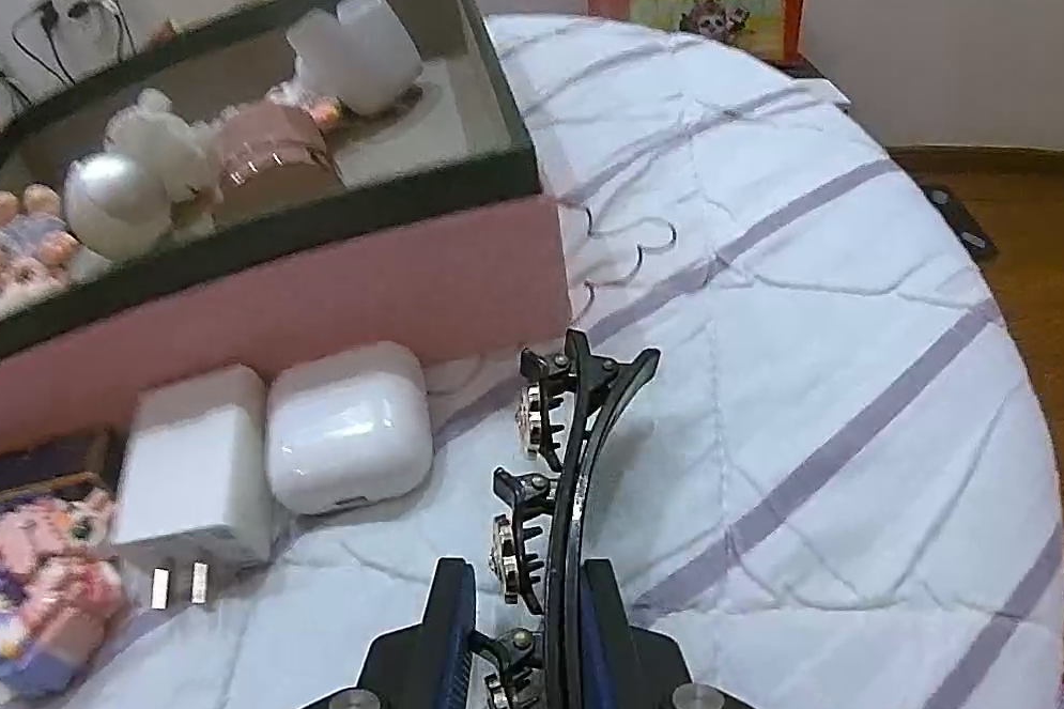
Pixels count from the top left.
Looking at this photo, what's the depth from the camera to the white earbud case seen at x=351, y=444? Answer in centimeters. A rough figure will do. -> 15 centimeters
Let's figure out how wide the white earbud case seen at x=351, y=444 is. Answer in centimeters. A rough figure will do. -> 4 centimeters
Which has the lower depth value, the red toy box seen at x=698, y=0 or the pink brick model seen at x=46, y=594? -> the pink brick model
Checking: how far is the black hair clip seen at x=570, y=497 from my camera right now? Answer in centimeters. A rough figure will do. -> 12 centimeters
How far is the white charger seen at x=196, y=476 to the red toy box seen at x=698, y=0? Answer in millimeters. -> 987 millimeters
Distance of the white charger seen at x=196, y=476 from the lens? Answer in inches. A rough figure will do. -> 6 inches
